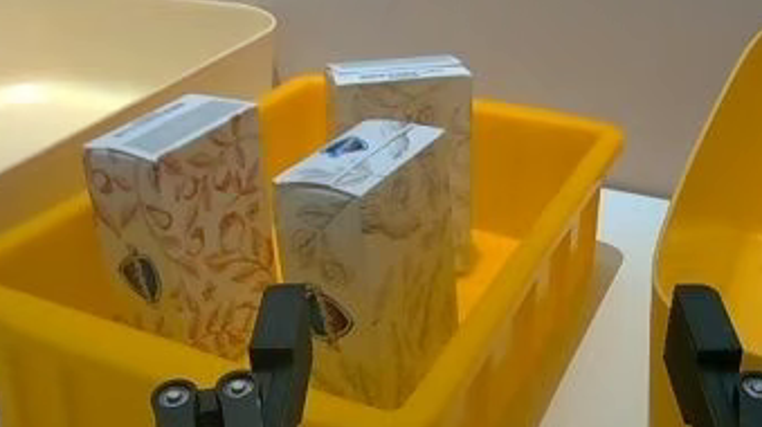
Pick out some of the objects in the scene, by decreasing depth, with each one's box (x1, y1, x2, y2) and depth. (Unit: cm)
- patterned cardboard box: [326, 56, 474, 270], 38.4 cm
- patterned cardboard box: [85, 97, 274, 360], 31.1 cm
- patterned cardboard box: [274, 121, 456, 409], 27.8 cm

